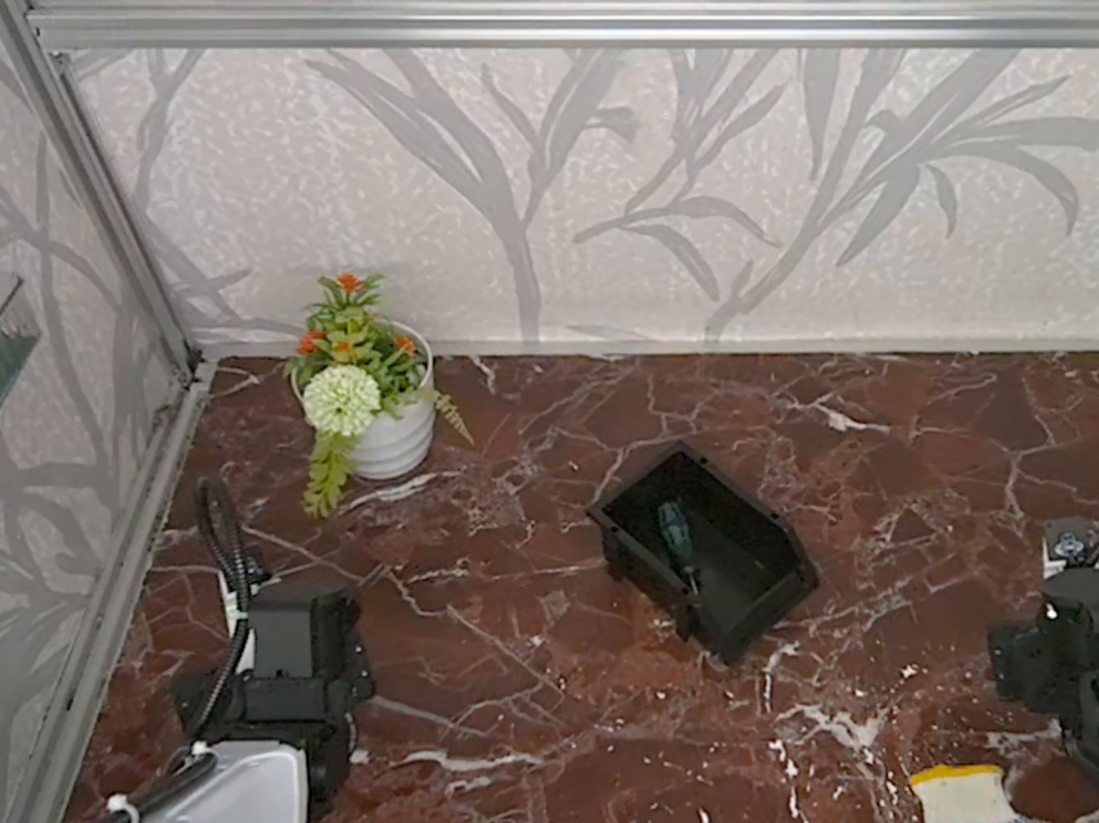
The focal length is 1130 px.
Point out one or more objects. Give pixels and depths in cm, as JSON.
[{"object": "potted artificial plant", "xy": [360, 378], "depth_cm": 99.0}]
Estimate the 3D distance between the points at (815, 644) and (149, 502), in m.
0.69
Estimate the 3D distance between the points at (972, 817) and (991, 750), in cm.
7.1
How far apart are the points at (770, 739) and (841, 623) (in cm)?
13.1
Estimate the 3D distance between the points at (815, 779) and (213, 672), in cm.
47.7
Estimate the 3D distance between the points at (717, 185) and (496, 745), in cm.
57.6
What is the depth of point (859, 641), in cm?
101.3
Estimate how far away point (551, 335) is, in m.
1.27
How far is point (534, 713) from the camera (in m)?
0.96
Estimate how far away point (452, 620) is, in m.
1.03
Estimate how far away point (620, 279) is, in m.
1.21
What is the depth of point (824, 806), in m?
0.91
